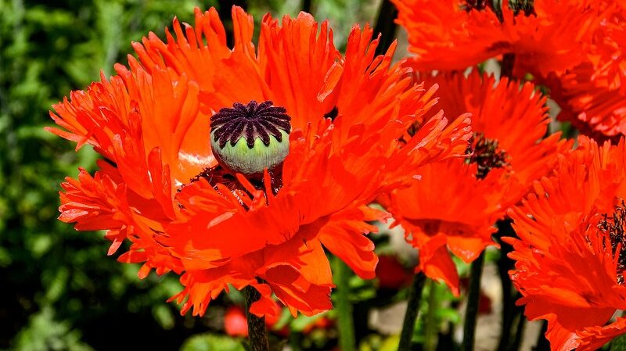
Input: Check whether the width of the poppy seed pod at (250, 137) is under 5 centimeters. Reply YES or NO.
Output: YES
